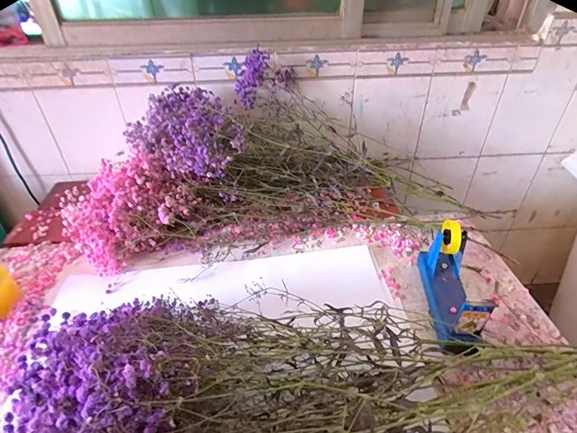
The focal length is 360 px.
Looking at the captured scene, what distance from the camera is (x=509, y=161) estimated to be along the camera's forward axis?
1.12 m

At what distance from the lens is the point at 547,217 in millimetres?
1269

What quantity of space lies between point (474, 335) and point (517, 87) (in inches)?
29.86

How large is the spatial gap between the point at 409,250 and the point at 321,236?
0.19 metres

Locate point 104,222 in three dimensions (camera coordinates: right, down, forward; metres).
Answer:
(-0.379, 0.013, 0.734)

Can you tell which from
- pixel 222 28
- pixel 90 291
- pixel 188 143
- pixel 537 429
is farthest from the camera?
pixel 222 28

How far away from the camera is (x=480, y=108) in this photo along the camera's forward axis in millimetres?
1001

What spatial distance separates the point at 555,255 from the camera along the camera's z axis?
4.598ft

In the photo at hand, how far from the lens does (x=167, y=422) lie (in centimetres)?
35.7

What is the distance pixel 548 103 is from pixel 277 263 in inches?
35.72

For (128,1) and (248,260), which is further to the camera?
(128,1)

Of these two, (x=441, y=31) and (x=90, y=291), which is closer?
(x=90, y=291)

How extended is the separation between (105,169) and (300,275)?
1.578ft

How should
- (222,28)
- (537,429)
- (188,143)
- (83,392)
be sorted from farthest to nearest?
(222,28) > (188,143) > (537,429) > (83,392)

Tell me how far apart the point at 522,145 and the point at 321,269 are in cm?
81.2

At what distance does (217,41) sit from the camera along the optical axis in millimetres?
903

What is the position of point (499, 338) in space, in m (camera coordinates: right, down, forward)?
(0.352, 0.203, 0.593)

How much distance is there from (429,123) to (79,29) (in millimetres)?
924

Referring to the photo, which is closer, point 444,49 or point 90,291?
point 90,291

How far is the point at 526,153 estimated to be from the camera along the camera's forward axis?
1105 mm

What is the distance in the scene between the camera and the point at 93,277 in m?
0.70

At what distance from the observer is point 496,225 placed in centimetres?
127.7

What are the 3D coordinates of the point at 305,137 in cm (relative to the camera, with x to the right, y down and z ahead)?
(4.1, -18.5, 83.5)
